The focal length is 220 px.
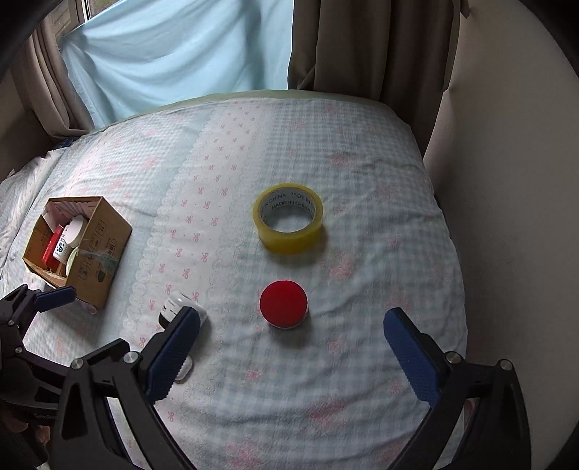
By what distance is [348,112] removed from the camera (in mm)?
460

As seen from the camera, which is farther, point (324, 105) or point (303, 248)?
point (324, 105)

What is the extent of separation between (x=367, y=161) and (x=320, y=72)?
14.85 inches

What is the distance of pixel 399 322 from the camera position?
9.6 centimetres

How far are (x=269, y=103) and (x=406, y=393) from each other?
0.657 meters

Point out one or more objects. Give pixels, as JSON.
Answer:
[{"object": "paler beige curtain", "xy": [47, 87]}, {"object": "light blue sheet", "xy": [174, 54]}, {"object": "plain cream wall", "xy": [514, 181]}]

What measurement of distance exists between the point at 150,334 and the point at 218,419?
150mm

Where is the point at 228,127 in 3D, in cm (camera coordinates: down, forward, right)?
(-28.6, 45.6, -14.7)

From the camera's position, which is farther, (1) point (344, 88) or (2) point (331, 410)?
(1) point (344, 88)

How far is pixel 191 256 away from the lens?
307mm

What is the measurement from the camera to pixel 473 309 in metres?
0.355

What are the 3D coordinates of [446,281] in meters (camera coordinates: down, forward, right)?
(0.049, 0.261, 0.226)

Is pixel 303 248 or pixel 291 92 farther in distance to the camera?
pixel 291 92

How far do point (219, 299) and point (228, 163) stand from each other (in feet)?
0.845

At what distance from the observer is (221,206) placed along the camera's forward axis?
344mm

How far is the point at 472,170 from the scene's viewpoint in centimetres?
37.8

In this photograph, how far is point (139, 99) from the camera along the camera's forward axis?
728 millimetres

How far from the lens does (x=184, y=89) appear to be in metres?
0.718
